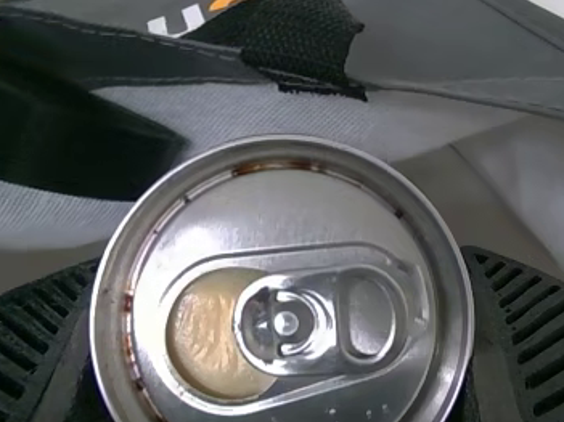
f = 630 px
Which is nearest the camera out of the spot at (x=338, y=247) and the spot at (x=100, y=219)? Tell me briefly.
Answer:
The spot at (x=338, y=247) sits closer.
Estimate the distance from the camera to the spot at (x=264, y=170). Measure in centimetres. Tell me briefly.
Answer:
It's roughly 9.5 centimeters from the lens.
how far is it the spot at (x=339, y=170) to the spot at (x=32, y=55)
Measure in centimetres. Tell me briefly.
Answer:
Roughly 12.2 centimeters in a straight line.
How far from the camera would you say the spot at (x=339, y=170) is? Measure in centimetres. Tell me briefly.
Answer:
9.5 centimeters from the camera.
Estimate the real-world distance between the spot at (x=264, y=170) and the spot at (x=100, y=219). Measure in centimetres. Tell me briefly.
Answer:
Estimated: 11.1 centimeters.
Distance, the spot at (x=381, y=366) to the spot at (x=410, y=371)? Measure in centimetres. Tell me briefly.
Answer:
Around 0.4 centimeters, point to point.
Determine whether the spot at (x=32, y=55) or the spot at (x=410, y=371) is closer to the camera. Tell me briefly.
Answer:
It's the spot at (x=410, y=371).
